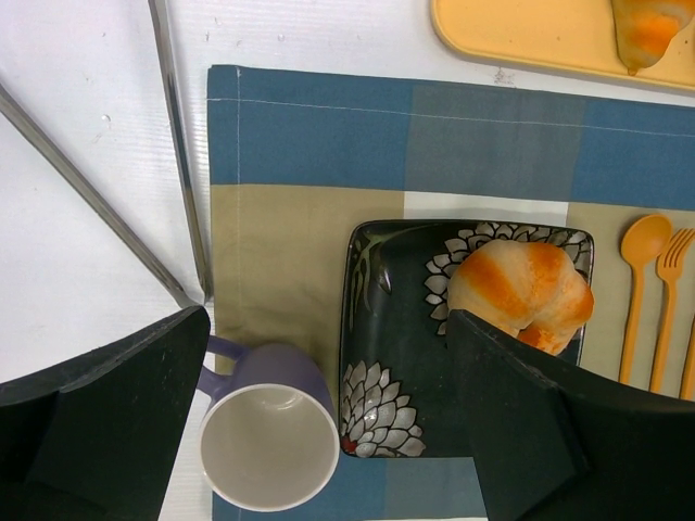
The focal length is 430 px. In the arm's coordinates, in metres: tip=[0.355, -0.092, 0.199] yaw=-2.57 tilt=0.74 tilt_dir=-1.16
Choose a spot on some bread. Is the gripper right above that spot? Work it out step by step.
Bread: pixel (522, 287)
Spot straight below the gripper: (304, 253)
Offset right in the picture ≈ 0.146 m
Offset up in the picture ≈ -0.018 m
Picture right, in the arm's axes = (cos(yaw), sin(yaw)) = (cos(-2.57), sin(-2.57)) = (-0.841, -0.541)
Picture up, in the arm's axes = (-sin(yaw), cos(yaw)) = (0.541, -0.841)
Move = offset right × picture right + offset up × picture up = 0.146 × (-0.841, -0.541) + (-0.018) × (0.541, -0.841) = (-0.133, -0.064) m
Goal = tip + move = (0.355, -0.092) + (-0.133, -0.064) = (0.222, -0.156) m
Length of the move = √((-0.133)² + (-0.064)²) = 0.148 m
Lined up (within 0.02 m)? 0.148 ≥ 0.02, so no
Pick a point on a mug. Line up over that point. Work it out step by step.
Mug: pixel (268, 445)
Spot straight below the gripper: (304, 253)
Offset right in the picture ≈ -0.028 m
Offset up in the picture ≈ -0.129 m
Picture right, in the arm's axes = (cos(yaw), sin(yaw)) = (cos(-2.57), sin(-2.57)) = (-0.841, -0.541)
Picture up, in the arm's axes = (-sin(yaw), cos(yaw)) = (0.541, -0.841)
Move = offset right × picture right + offset up × picture up = -0.028 × (-0.841, -0.541) + (-0.129) × (0.541, -0.841) = (-0.046, 0.124) m
Goal = tip + move = (0.355, -0.092) + (-0.046, 0.124) = (0.309, 0.032) m
Length of the move = √((-0.046)² + 0.124²) = 0.132 m
Lined up to begin with (within 0.02 m)? 0.132 ≥ 0.02, so no
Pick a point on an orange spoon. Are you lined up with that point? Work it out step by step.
Orange spoon: pixel (645, 241)
Spot straight below the gripper: (304, 253)
Offset right in the picture ≈ 0.279 m
Offset up in the picture ≈ 0.008 m
Picture right, in the arm's axes = (cos(yaw), sin(yaw)) = (cos(-2.57), sin(-2.57)) = (-0.841, -0.541)
Picture up, in the arm's axes = (-sin(yaw), cos(yaw)) = (0.541, -0.841)
Move = offset right × picture right + offset up × picture up = 0.279 × (-0.841, -0.541) + 0.008 × (0.541, -0.841) = (-0.230, -0.158) m
Goal = tip + move = (0.355, -0.092) + (-0.230, -0.158) = (0.125, -0.250) m
Length of the move = √((-0.230)² + (-0.158)²) = 0.279 m
Lined up (within 0.02 m)? 0.279 ≥ 0.02, so no
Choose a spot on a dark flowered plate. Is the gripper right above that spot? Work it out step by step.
Dark flowered plate: pixel (399, 371)
Spot straight below the gripper: (304, 253)
Offset right in the picture ≈ 0.075 m
Offset up in the picture ≈ -0.096 m
Picture right, in the arm's axes = (cos(yaw), sin(yaw)) = (cos(-2.57), sin(-2.57)) = (-0.841, -0.541)
Picture up, in the arm's axes = (-sin(yaw), cos(yaw)) = (0.541, -0.841)
Move = offset right × picture right + offset up × picture up = 0.075 × (-0.841, -0.541) + (-0.096) × (0.541, -0.841) = (-0.115, 0.040) m
Goal = tip + move = (0.355, -0.092) + (-0.115, 0.040) = (0.240, -0.052) m
Length of the move = √((-0.115)² + 0.040²) = 0.122 m
Lined up (within 0.02 m)? 0.122 ≥ 0.02, so no
